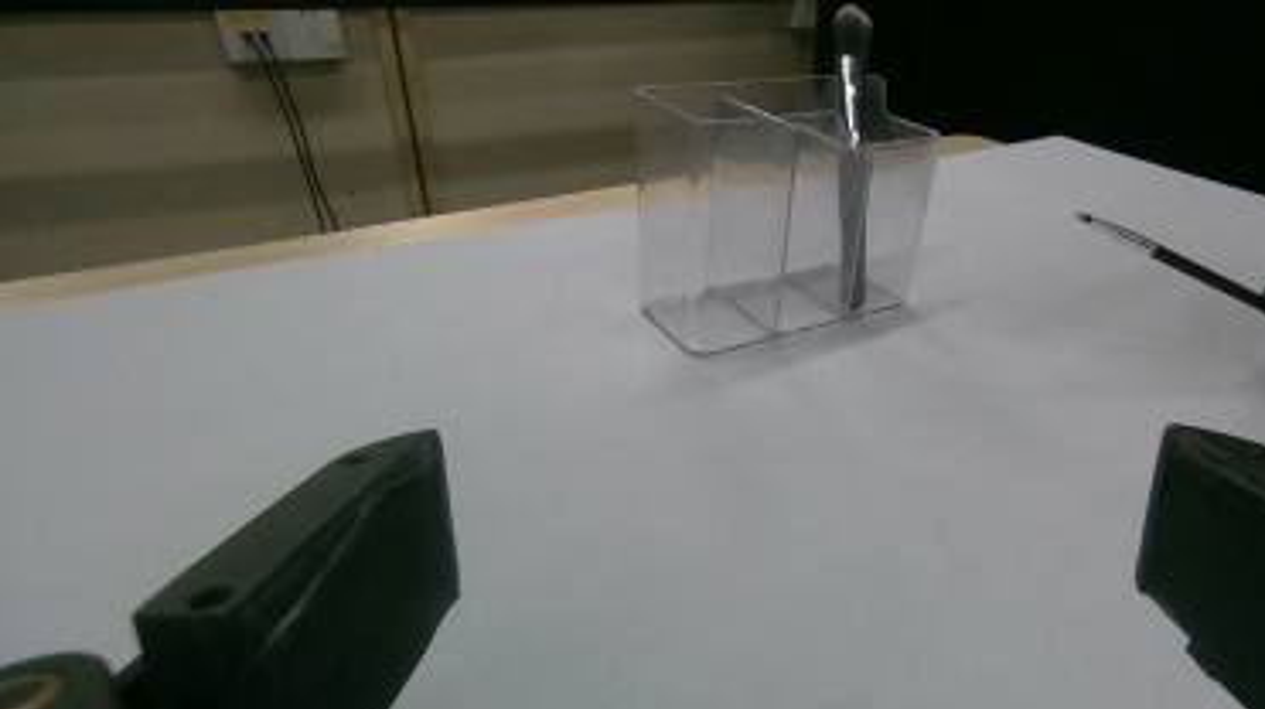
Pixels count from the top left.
For the organizer at pixel x=751, y=277, is its width over 20 cm? Answer in JSON. Answer: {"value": false}
Say the depth of the organizer at pixel x=751, y=277. Report lengths in cm. Answer in JSON. Answer: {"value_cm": 31.5}
